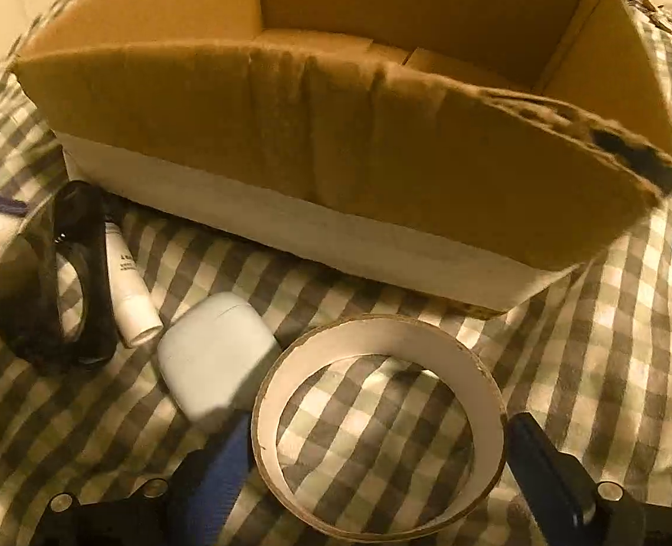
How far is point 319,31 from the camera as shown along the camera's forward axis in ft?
0.763

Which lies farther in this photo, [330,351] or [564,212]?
[330,351]

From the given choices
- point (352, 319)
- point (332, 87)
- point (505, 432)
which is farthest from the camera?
point (352, 319)

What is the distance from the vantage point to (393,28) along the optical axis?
21.3 cm

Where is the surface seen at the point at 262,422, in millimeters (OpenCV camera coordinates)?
(-24, 45, 104)

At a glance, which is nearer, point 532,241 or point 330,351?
point 532,241

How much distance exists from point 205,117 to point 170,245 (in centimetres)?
9.2

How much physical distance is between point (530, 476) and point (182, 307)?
14.8cm

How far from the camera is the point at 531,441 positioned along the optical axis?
7.8 centimetres

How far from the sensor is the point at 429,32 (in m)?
0.206

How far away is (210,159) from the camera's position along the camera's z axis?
103 mm

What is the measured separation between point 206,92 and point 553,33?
0.214m

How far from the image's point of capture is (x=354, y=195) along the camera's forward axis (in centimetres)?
9.7

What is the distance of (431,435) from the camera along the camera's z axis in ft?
0.419

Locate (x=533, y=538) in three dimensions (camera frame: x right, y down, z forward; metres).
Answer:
(0.058, 0.080, 0.077)

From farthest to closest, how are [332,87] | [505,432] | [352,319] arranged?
[352,319]
[505,432]
[332,87]

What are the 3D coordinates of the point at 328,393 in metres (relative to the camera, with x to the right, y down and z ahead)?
(-0.004, 0.047, 0.140)

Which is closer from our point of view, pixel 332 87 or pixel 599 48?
pixel 332 87

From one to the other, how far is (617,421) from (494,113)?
0.114 meters

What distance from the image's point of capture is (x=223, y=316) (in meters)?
0.140

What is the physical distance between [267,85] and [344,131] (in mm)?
20

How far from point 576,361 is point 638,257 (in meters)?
0.064

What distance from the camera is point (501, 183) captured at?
0.072m
